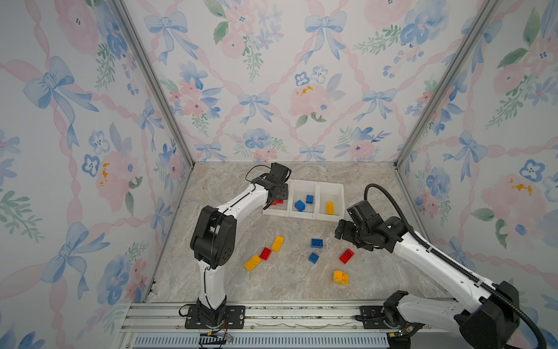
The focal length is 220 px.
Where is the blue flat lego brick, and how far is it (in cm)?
(316, 243), 91.4 cm
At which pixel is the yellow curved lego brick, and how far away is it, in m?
(330, 207), 1.027 m
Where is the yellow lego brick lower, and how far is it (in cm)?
(250, 265), 85.6 cm
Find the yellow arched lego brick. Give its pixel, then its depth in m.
(339, 277), 0.807 m
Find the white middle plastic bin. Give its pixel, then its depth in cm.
(304, 194), 108.8 cm
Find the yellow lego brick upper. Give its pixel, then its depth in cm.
(277, 244), 91.1 cm
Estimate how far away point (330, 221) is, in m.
0.99
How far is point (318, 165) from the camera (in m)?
1.23
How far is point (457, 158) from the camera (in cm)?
85.7
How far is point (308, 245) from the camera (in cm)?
92.6
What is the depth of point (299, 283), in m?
0.83
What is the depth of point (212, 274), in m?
0.56
